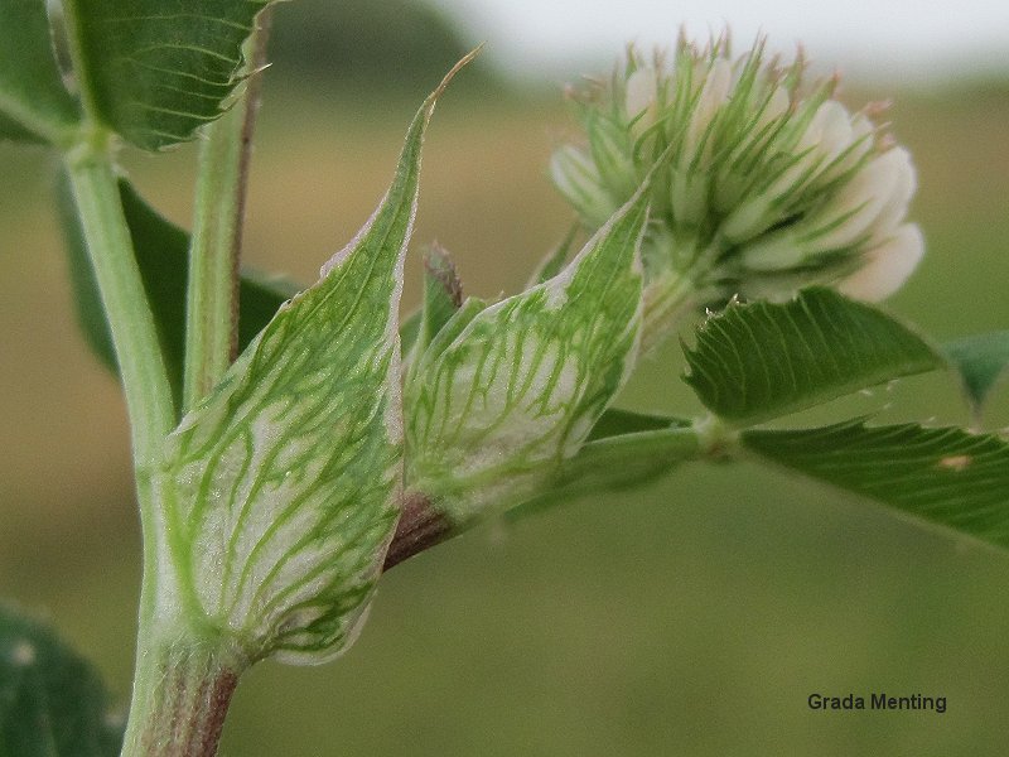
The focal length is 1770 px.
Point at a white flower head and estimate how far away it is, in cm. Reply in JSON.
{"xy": [743, 177], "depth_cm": 6.8}
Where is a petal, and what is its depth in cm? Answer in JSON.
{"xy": [886, 266], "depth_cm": 7.0}
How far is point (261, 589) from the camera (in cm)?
5.6
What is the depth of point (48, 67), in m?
0.07
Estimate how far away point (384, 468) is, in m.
0.06
